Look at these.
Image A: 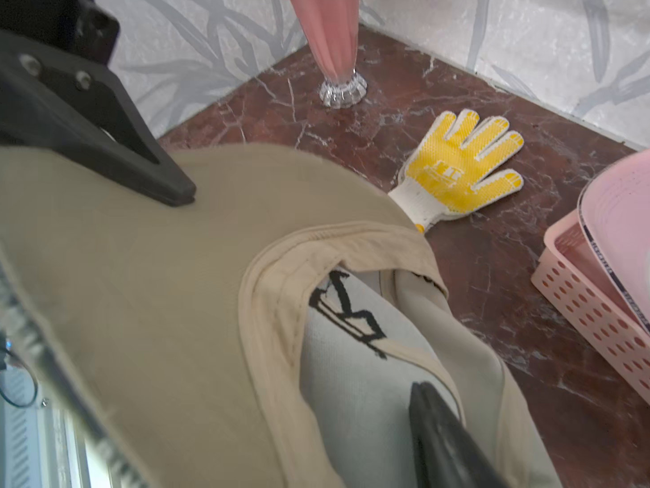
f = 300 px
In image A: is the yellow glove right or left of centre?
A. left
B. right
B
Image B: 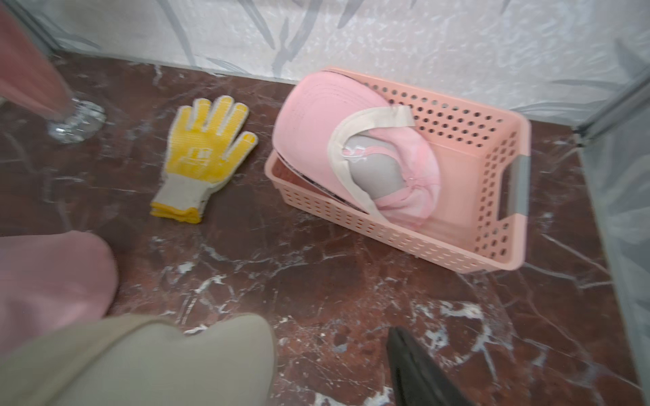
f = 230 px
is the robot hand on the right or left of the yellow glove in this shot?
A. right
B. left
A
